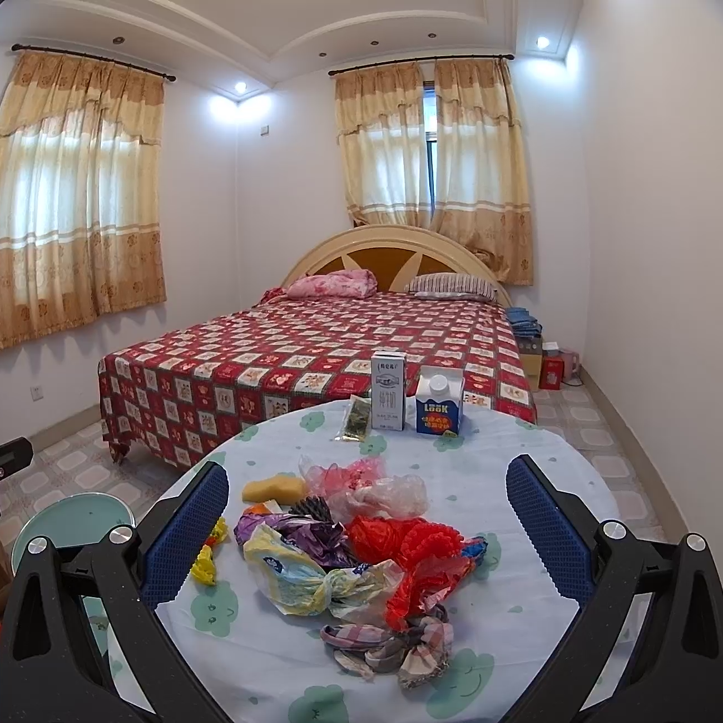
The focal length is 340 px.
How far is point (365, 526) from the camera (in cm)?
29.8
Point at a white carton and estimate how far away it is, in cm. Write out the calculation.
Location: (387, 392)
Edges: (388, 351), (388, 430)
Size in the image = 430 - 351 = 79 px
Real size: about 13.7 cm
Depth = focal length * real size / size in the image = 340 * 13.7 / 79 = 59.0 cm
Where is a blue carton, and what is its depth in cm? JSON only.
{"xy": [439, 405], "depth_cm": 53.7}
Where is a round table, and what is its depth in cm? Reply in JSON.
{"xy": [523, 445], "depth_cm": 48.4}
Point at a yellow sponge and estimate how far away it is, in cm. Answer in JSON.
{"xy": [273, 488], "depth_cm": 38.9}
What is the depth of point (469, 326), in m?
1.41
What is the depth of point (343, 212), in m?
2.69
